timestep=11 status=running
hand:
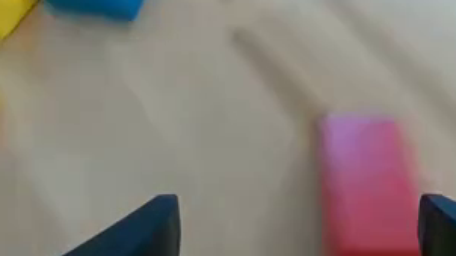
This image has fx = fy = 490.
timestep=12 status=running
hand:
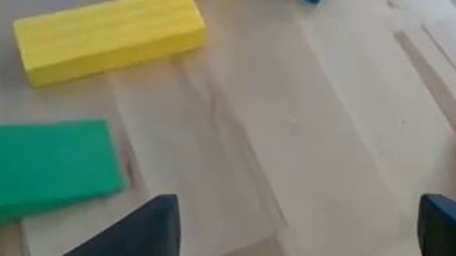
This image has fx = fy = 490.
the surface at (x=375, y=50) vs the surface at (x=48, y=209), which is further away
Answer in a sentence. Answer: Comparing the surface at (x=375, y=50) with the surface at (x=48, y=209), the object at greater depth is the surface at (x=375, y=50).
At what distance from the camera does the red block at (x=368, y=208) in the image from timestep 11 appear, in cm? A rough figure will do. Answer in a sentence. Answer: The distance between the lens and the red block at (x=368, y=208) in the image from timestep 11 is 14 centimeters.
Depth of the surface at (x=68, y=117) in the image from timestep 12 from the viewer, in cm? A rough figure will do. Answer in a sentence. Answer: Seen from the camera, the surface at (x=68, y=117) in the image from timestep 12 lies at a depth of 19 centimeters.
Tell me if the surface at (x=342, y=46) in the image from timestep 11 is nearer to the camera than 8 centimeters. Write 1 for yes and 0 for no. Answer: 0
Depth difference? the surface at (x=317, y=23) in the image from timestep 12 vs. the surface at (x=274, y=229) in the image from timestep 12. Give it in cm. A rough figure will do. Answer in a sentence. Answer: The range offset of the surface at (x=317, y=23) in the image from timestep 12 beyond the surface at (x=274, y=229) in the image from timestep 12 is 5 centimeters.
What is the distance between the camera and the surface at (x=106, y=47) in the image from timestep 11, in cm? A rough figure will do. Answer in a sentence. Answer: Judging by eye, the surface at (x=106, y=47) in the image from timestep 11 is 20 centimeters from the camera.
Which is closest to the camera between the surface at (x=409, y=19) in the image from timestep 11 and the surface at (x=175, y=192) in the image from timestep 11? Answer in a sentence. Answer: From the camera's viewpoint, the closer of the surface at (x=409, y=19) in the image from timestep 11 and the surface at (x=175, y=192) in the image from timestep 11 is the surface at (x=175, y=192) in the image from timestep 11.
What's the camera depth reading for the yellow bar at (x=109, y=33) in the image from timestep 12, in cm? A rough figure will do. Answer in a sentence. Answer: Relative to the camera, the yellow bar at (x=109, y=33) in the image from timestep 12 sits at a depth of 20 centimeters.
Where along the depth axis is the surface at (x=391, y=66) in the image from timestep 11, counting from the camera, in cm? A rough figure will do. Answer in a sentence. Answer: In camera coordinates, the surface at (x=391, y=66) in the image from timestep 11 has a depth of 19 centimeters.
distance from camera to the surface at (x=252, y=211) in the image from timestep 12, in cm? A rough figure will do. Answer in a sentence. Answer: The image puts the surface at (x=252, y=211) in the image from timestep 12 at a depth of 19 centimeters.
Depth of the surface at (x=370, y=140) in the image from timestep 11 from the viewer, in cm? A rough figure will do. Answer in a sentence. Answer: The surface at (x=370, y=140) in the image from timestep 11 sits 17 centimeters from the camera.
